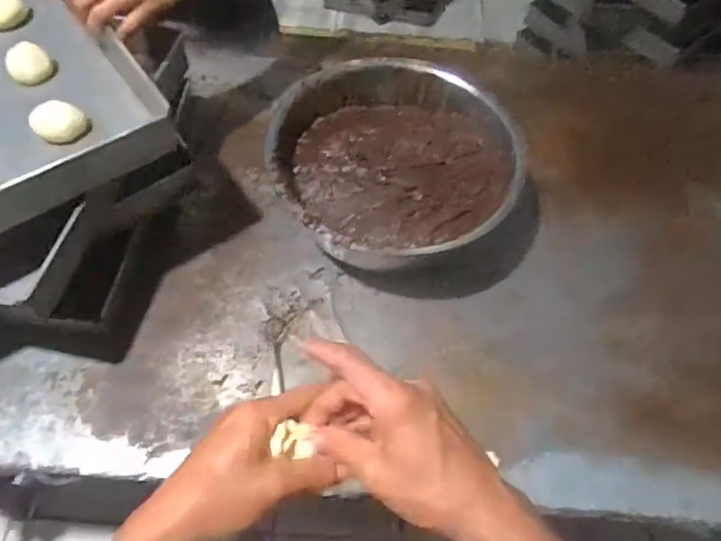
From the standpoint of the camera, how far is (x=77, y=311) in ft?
2.17

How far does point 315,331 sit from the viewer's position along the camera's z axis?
75.6 centimetres

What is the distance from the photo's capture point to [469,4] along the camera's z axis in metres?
2.34

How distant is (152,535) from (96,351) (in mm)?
443

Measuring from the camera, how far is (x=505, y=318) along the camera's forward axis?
0.81m

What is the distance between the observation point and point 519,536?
0.32 meters

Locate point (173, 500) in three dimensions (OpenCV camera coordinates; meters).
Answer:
(-0.114, 0.141, 0.341)

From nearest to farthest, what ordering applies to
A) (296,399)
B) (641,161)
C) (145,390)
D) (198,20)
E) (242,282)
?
(296,399) < (145,390) < (242,282) < (641,161) < (198,20)

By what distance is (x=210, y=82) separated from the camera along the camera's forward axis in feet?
3.30

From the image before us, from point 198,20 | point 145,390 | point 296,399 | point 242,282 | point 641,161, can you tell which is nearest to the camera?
point 296,399

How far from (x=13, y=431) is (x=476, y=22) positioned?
229.6 centimetres

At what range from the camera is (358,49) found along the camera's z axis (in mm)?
1054

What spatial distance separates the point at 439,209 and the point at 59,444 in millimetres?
564

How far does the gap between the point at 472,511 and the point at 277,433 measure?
140 mm

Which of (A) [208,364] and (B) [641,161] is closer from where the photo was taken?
(A) [208,364]

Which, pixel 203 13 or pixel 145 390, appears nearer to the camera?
pixel 145 390

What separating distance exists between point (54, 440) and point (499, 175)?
2.197ft

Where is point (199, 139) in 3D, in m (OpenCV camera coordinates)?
(-0.267, -0.217, 0.925)

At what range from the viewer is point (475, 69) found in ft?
3.50

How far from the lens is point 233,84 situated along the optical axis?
1022 mm

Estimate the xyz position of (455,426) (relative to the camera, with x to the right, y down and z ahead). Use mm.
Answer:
(60, 99, 353)

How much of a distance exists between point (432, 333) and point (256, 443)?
436mm

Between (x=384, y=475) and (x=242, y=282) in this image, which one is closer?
(x=384, y=475)
